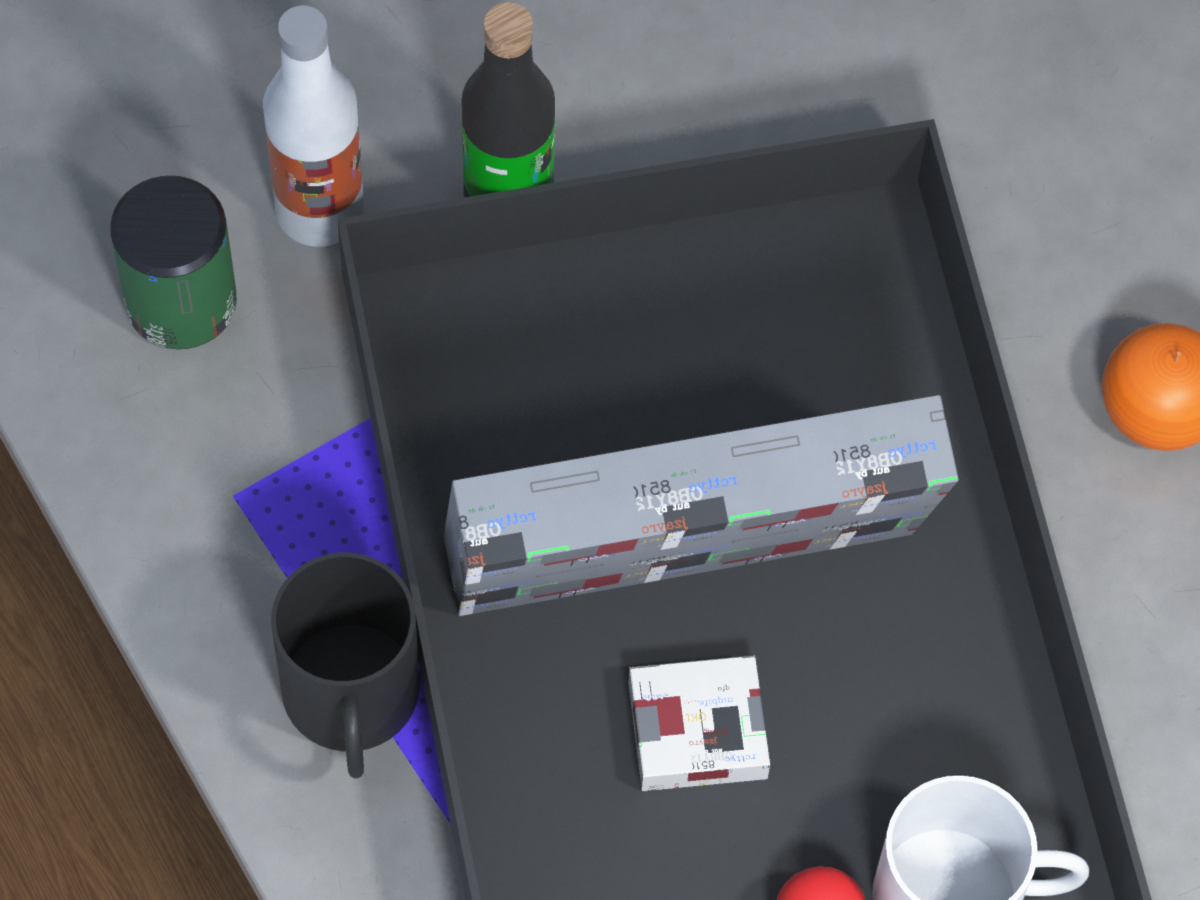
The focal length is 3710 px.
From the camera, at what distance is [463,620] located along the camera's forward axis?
93.35 inches

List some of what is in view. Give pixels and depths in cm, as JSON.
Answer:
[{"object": "mug", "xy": [346, 642], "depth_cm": 236.1}, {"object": "box", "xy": [696, 505], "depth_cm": 221.1}]

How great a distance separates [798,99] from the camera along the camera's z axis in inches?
100.16

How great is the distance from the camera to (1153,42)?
257.0 centimetres

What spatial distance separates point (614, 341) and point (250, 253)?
25.2 cm

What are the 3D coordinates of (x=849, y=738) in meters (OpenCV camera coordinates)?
(0.158, 0.182, 2.343)

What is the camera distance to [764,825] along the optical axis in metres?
2.317

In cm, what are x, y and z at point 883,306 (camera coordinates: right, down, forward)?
(18.9, -9.6, 247.4)

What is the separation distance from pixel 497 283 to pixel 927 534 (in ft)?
1.095

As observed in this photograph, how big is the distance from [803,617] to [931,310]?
0.788 ft

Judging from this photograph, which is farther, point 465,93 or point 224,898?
point 224,898

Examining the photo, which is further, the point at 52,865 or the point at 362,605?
the point at 52,865

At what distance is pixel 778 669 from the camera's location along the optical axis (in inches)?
92.97

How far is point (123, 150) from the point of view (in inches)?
99.03

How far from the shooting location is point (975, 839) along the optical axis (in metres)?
2.312

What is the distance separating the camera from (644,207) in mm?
2472

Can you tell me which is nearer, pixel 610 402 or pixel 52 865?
pixel 610 402

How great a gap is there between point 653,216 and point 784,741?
1.243 feet
